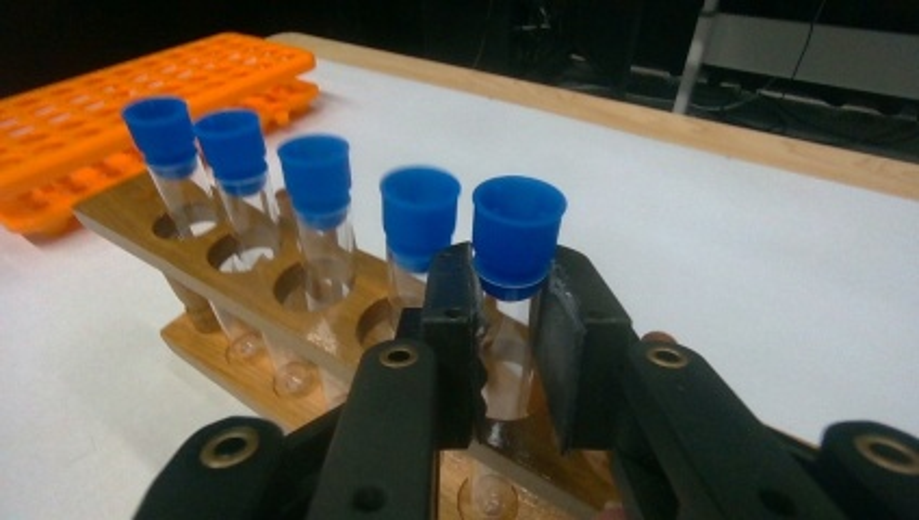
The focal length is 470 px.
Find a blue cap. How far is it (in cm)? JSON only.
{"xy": [521, 204], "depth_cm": 7.5}
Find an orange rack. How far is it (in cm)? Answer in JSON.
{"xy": [68, 154], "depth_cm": 27.4}
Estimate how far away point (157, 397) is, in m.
0.205
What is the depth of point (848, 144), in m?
1.545
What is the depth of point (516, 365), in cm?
8.3
